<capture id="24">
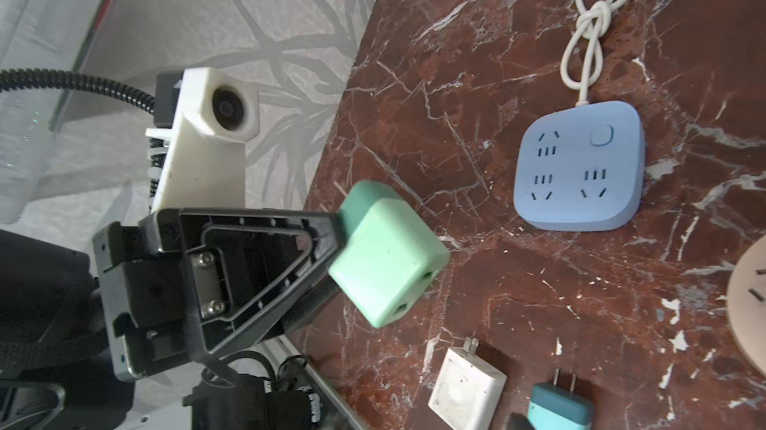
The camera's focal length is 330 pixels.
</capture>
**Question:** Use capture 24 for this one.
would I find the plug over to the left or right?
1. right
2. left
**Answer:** 1. right

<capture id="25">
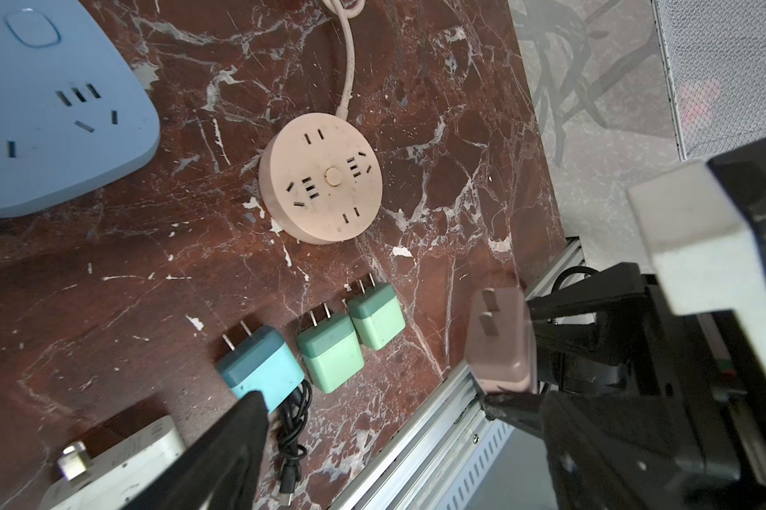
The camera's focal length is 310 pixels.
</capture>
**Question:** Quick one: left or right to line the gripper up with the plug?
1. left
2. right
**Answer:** 1. left

